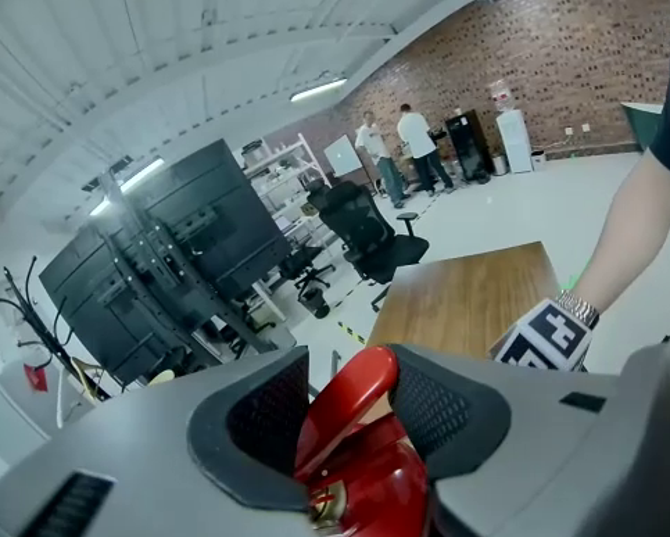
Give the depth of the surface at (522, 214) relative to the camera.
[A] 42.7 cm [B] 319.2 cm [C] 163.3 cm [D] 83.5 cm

C

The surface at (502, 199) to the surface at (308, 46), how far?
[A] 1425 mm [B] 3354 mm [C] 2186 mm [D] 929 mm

B

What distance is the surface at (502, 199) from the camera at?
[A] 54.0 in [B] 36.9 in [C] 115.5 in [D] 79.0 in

D

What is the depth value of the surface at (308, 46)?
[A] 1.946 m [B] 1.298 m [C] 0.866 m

A

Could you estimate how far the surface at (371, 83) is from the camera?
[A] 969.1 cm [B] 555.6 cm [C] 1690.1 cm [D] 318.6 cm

D

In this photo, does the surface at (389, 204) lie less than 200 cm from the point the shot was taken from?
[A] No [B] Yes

A

